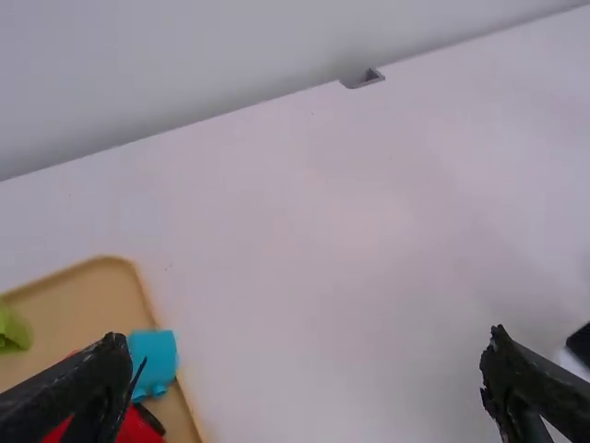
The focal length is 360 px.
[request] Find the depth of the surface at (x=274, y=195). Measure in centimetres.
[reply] 37.2 cm
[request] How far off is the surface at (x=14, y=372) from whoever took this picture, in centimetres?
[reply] 25.4 cm
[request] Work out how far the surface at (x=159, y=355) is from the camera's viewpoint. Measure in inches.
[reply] 9.5 in
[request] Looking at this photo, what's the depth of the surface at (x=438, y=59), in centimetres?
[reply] 55.9 cm
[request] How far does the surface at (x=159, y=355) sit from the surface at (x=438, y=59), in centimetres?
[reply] 56.3 cm
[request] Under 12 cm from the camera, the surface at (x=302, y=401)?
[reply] no
